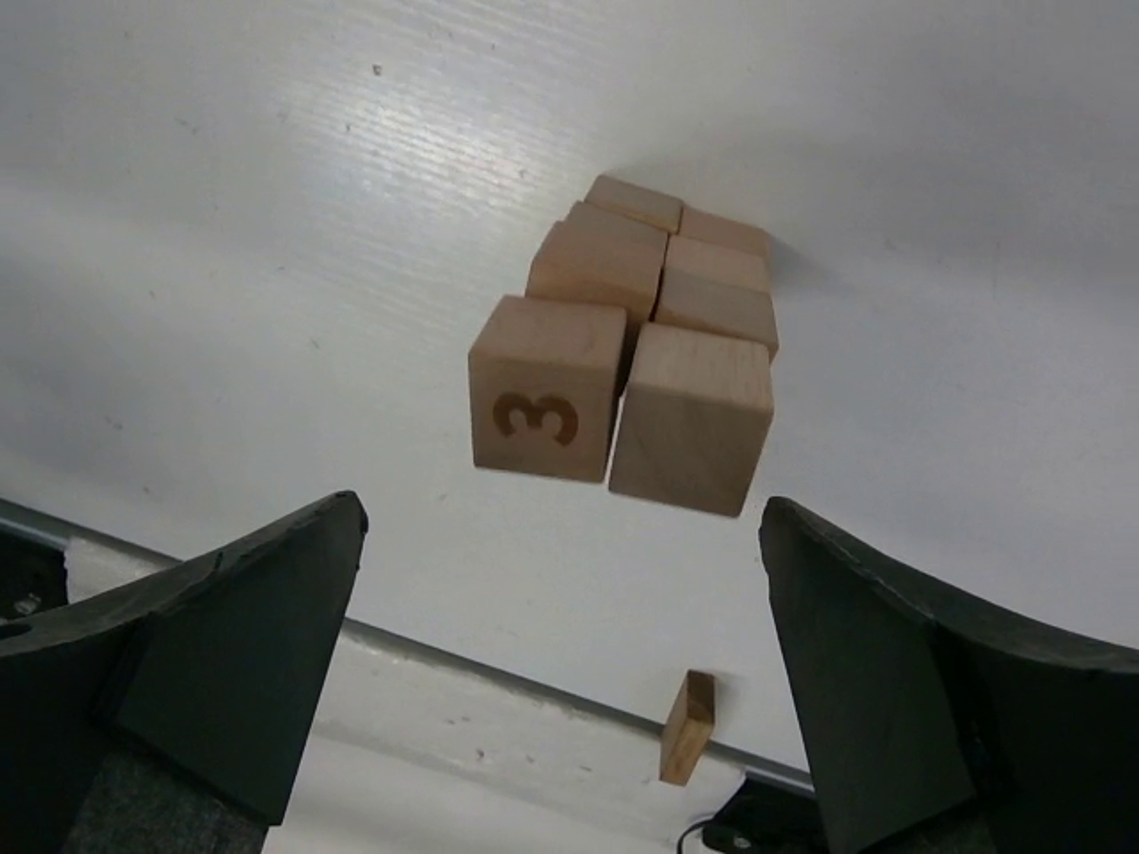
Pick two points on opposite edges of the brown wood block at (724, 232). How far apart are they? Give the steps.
Physical span ≈ 2.8 cm
Endpoints: (682, 220), (767, 245)
Apparent span = √((767 − 682)² + (245 − 220)²) = 89 px
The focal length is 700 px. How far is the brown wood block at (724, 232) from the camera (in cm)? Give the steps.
Distance from the camera = focal length × physical span ÷ apparent span = 700 × 2.8 ÷ 89 = 22.0 cm
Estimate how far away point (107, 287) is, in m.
0.291
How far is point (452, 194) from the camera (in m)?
0.246
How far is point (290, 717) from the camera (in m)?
0.117
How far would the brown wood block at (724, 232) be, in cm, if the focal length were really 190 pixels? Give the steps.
Distance from the camera = focal length × physical span ÷ apparent span = 190 × 2.8 ÷ 89 = 6.0 cm
